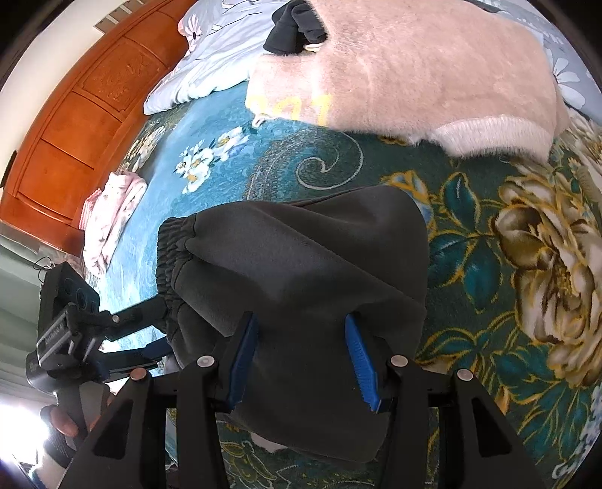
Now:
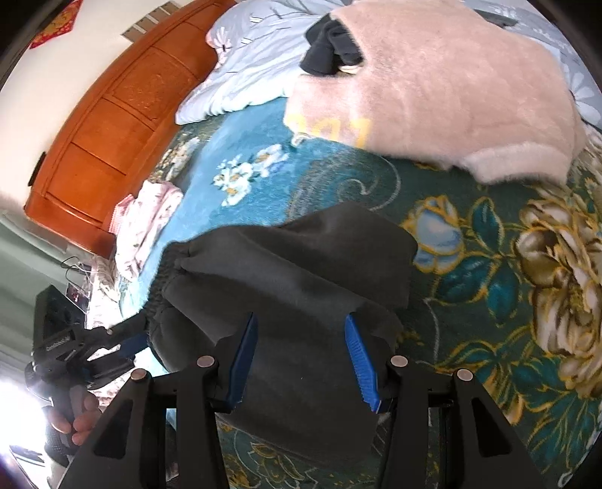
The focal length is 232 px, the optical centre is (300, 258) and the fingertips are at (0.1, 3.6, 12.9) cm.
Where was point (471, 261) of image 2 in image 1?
[444, 241]
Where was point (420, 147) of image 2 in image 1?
[385, 120]
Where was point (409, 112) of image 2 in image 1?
[373, 85]
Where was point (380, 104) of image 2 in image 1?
[343, 79]
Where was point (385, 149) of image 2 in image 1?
[347, 124]
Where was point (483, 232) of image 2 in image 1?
[457, 209]
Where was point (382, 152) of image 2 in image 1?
[344, 128]
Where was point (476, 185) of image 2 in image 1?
[448, 160]
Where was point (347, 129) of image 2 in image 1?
[308, 107]
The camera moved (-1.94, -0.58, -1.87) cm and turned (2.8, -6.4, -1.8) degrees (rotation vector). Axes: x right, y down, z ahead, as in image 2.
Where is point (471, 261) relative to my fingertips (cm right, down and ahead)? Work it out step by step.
Same point in image 1: (444, 241)
Lens distortion: too large to triangulate
Estimated depth ≈ 17.3 cm
Right of the camera ≈ 16.0 cm
Down from the camera ≈ 0.3 cm
Offset = (right, down, depth) - fingertips = (16.0, 0.3, 17.3) - (0.1, 3.6, 12.9) = (15.9, -3.3, 4.4) cm
Would the fingertips close on that exact spot? no
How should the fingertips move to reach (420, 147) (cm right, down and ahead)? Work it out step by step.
Same point in image 1: (385, 120)
Lens distortion: too large to triangulate
Estimated depth ≈ 21.2 cm
Right of the camera ≈ 13.5 cm
Down from the camera ≈ -12.4 cm
Offset = (right, down, depth) - fingertips = (13.5, -12.4, 21.2) - (0.1, 3.6, 12.9) = (13.4, -16.0, 8.3) cm
Would the fingertips close on that exact spot? no
